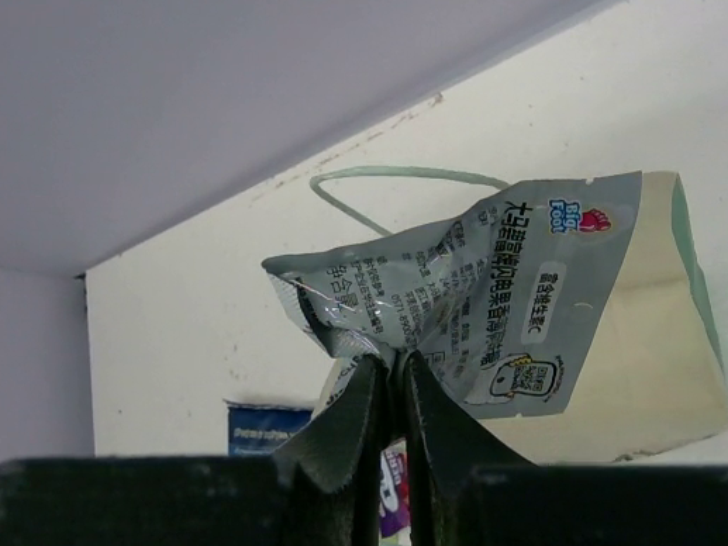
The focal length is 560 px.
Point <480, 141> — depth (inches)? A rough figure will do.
23 in.
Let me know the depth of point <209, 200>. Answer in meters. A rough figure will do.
0.79 m.
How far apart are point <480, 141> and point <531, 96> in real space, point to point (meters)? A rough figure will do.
0.07 m.
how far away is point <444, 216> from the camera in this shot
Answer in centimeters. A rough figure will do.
59 cm.
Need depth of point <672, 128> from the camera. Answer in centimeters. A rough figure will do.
48 cm.
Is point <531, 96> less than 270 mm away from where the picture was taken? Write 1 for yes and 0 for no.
0
